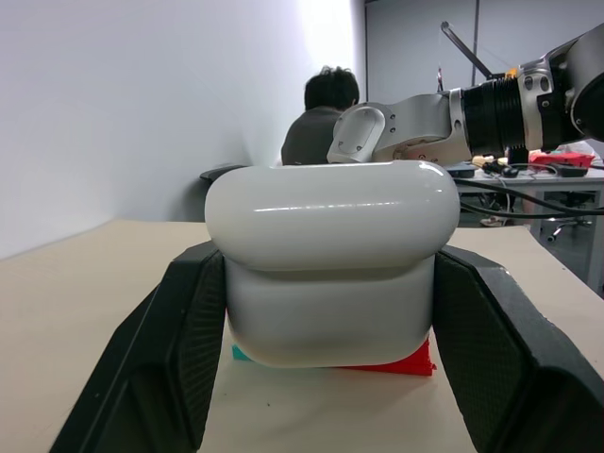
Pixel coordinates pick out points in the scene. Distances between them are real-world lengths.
what is distance between pixel <351, 113> and pixel <224, 284>
A rough figure will do. 261 millimeters
How far would I have to move to get from pixel <259, 219> to pixel <272, 328> in a straight line? A rough figure will do. 26 millimeters
i need the depth for pixel <272, 328>
A rough figure will do. 84 millimeters
How far does the camera sit from pixel <112, 345>? A rough figure will do. 63 millimeters
Is the distance from the camera to pixel <351, 113> greater than the distance to pixel <282, 170>? Answer yes or no. yes
